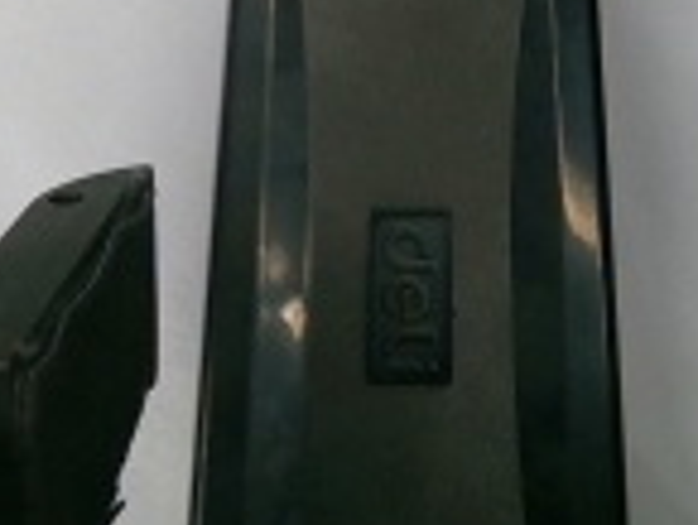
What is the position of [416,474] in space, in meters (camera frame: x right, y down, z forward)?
(0.008, 0.024, 0.122)

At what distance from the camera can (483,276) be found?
0.418 ft

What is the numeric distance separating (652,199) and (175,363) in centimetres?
7.6

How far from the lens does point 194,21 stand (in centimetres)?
17.2

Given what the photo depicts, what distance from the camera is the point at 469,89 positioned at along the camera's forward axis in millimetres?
134

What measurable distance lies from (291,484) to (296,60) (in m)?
0.053

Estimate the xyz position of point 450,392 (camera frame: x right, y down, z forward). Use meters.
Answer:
(0.012, 0.015, 0.124)

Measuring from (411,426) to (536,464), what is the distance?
0.015 metres

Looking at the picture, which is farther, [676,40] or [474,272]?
[676,40]

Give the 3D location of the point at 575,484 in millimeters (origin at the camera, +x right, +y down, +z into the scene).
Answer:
(26, 25, 121)

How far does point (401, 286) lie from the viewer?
0.128 m

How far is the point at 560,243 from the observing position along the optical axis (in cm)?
12.8

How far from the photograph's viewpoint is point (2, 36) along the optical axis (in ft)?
0.570

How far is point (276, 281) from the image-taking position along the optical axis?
0.423 feet

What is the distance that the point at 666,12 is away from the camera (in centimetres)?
16.8

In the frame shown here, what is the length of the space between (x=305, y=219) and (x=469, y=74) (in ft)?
0.094

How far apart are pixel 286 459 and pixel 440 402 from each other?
19mm

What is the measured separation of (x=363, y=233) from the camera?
13.0 centimetres

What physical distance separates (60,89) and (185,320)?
4.5cm
